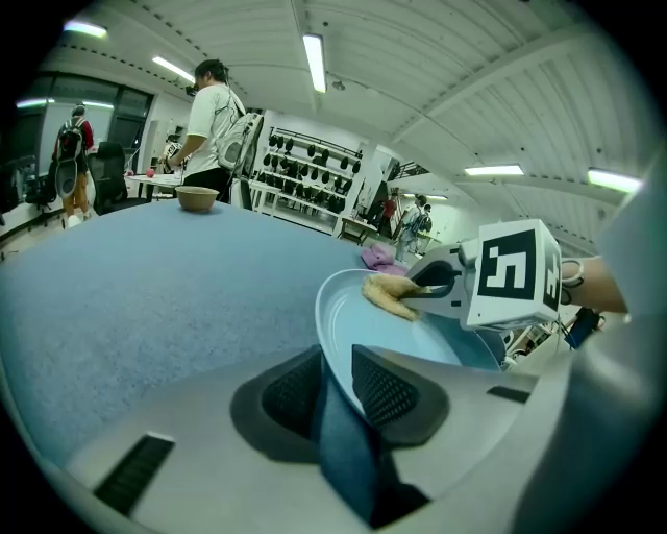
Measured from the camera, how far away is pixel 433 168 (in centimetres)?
308.5

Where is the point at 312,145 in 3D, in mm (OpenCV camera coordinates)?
(-407, -2363, 2589)

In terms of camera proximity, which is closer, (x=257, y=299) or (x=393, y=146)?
(x=257, y=299)

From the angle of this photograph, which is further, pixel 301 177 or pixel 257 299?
pixel 301 177

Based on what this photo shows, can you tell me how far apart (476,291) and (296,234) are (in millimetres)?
390

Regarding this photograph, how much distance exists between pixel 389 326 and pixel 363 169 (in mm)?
3488

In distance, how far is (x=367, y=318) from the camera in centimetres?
18.7

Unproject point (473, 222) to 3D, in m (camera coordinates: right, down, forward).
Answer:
(3.820, -1.206, 3.339)

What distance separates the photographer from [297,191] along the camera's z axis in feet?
9.960

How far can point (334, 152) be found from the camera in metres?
2.679

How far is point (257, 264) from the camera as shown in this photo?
0.222 meters

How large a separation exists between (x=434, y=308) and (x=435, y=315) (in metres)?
0.074

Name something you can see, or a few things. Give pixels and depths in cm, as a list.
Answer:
- plate (353, 314): 18.3 cm

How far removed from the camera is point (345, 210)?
128.21 inches

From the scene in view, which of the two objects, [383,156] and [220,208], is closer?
[220,208]

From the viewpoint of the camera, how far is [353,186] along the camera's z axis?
302.0 cm

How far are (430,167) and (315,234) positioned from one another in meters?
4.259

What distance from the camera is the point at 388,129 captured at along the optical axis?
106.45 inches
